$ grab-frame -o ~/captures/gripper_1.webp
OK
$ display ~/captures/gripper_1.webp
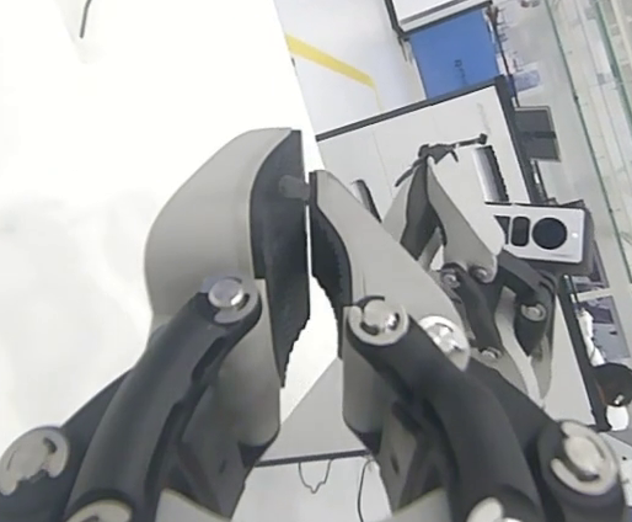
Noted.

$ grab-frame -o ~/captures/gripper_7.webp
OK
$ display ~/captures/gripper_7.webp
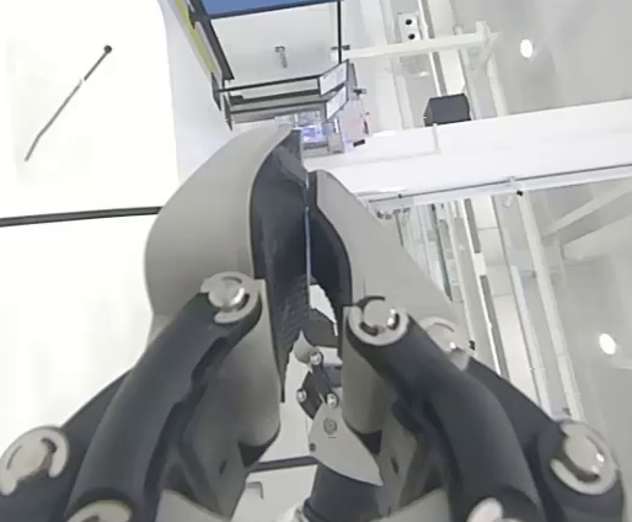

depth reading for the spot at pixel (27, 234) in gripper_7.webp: 33.5 centimeters.
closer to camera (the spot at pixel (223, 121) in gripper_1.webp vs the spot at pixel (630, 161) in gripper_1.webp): The spot at pixel (223, 121) in gripper_1.webp.
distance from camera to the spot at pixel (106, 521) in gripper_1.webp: 6.7 centimeters.
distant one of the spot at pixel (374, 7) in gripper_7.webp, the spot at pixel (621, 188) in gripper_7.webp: The spot at pixel (374, 7) in gripper_7.webp.
